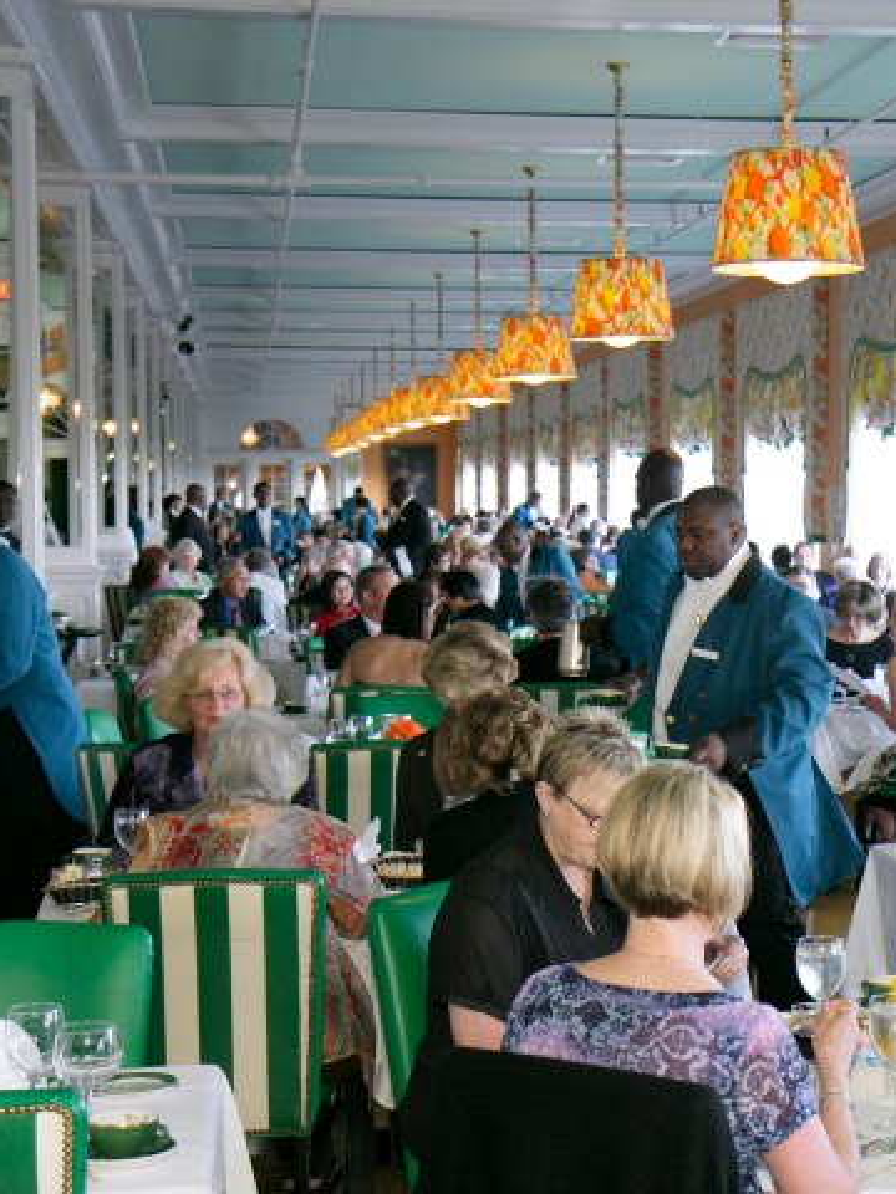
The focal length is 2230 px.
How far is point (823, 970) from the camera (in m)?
3.387
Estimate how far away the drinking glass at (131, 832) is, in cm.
486.3
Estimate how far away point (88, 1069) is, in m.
3.033
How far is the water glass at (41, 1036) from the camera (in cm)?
309.0
